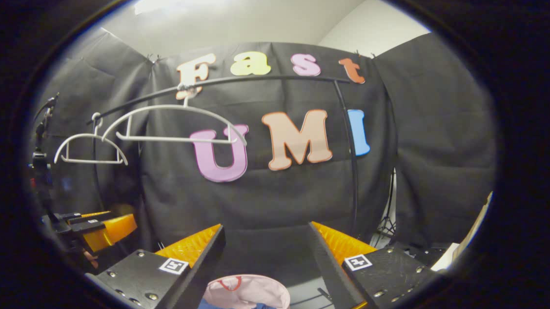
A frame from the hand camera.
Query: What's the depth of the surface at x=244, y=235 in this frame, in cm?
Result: Approximately 67.7cm
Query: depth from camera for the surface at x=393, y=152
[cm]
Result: Approximately 89.0cm
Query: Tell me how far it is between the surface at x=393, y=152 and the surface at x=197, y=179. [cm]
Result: Approximately 127.1cm
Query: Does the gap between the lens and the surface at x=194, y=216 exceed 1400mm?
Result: Nope
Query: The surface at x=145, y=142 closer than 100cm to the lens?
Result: Yep
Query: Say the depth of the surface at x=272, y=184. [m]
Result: Approximately 0.735m
